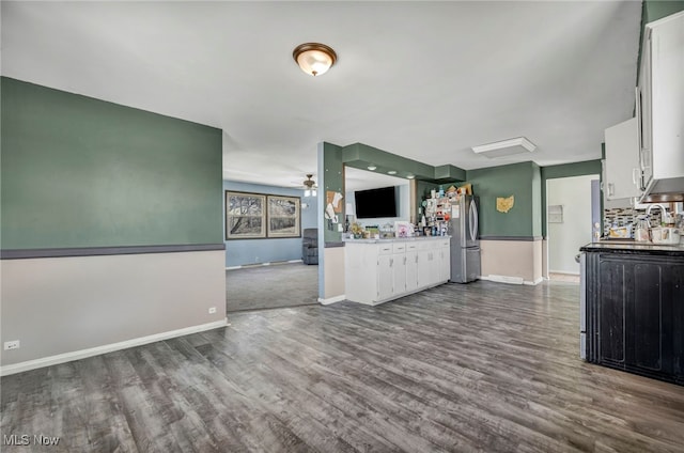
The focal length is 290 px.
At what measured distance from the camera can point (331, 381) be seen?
221 centimetres

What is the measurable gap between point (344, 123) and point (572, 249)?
6779 millimetres

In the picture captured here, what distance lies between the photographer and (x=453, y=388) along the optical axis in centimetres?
209

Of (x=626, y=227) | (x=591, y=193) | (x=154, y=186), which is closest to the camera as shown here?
(x=154, y=186)

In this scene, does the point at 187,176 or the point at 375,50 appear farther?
the point at 187,176

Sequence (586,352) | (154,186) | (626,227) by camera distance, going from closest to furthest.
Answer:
(586,352) → (154,186) → (626,227)

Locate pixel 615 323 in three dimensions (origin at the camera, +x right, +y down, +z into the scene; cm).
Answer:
(220, 78, 235)

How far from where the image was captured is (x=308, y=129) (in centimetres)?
397

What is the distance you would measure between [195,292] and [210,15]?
2821 millimetres

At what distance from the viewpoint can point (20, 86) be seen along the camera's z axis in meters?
2.57

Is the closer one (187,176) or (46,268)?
(46,268)

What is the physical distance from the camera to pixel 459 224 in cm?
617

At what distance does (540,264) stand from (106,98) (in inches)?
307

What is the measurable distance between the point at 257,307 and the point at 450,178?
15.9 feet

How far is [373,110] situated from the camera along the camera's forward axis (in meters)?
3.33

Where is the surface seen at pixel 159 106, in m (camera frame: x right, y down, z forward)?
(-1.95, -1.28, 3.11)

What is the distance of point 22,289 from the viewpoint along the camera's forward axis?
2.53m

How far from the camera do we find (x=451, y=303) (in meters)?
4.47

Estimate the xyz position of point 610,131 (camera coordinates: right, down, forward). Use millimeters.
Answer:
(2634, -927, 2850)

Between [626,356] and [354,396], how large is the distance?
220 centimetres

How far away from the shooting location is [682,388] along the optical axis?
6.79ft

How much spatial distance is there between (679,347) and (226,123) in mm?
4718
